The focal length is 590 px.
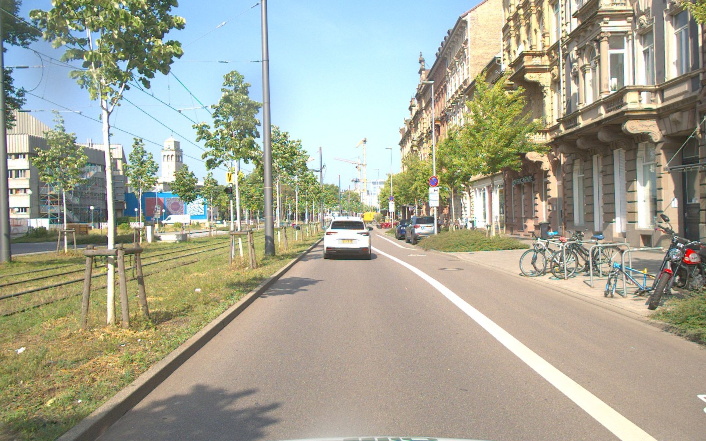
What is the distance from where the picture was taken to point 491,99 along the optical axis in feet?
89.3

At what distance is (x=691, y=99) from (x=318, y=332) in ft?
53.2

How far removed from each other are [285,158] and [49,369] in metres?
21.8

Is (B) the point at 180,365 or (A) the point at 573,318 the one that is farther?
(A) the point at 573,318

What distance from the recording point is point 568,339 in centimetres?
756

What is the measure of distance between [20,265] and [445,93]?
5363cm

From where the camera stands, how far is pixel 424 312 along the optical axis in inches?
380

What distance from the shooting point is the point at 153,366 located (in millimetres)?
5863

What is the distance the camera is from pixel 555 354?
681 cm

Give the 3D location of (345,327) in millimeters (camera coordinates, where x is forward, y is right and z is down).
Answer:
(8261, -190, 1470)

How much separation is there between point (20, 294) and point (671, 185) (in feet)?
66.7

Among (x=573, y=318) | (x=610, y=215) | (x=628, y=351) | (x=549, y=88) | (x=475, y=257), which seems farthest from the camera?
(x=549, y=88)

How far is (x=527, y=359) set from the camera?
646 centimetres

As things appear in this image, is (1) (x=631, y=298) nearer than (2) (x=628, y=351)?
No

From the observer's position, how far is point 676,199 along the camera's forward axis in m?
21.0

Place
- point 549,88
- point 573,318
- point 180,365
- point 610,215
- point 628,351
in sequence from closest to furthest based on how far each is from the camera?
point 180,365 < point 628,351 < point 573,318 < point 610,215 < point 549,88

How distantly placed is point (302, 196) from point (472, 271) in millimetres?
30849

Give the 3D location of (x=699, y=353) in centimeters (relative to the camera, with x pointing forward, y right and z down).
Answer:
(683, 392, 150)

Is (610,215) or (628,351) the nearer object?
(628,351)

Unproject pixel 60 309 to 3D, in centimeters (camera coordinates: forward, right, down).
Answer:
(1044, -524, 156)

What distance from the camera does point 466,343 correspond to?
7335 mm

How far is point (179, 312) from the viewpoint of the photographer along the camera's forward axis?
938 cm

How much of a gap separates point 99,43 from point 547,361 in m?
6.43
